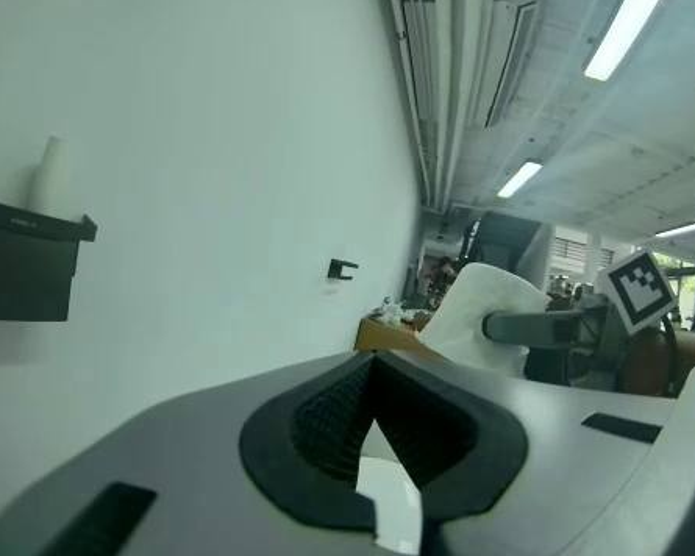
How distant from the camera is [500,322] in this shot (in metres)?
0.192

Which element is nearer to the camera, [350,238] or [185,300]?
[185,300]

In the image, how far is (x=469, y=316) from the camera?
21.5 centimetres

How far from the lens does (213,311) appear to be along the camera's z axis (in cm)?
57.4

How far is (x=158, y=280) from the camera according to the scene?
16.31 inches

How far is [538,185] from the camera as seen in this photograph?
3167 mm

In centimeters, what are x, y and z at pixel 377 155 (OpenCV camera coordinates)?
(19.5, -83.4, 145.6)

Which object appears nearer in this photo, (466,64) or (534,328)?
(534,328)

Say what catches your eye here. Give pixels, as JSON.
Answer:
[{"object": "old roll", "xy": [50, 167]}, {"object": "holder", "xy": [21, 261]}]

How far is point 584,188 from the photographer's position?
262.3 centimetres

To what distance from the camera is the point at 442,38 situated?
39.52 inches

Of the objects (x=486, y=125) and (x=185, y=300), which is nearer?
(x=185, y=300)

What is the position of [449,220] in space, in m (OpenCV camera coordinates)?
(2.171, -1.189, 4.648)

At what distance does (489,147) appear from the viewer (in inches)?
109.89

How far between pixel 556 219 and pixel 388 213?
4527mm

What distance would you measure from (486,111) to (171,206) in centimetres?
285.1

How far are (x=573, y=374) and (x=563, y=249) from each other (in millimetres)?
5424

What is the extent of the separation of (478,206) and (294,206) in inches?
206.76
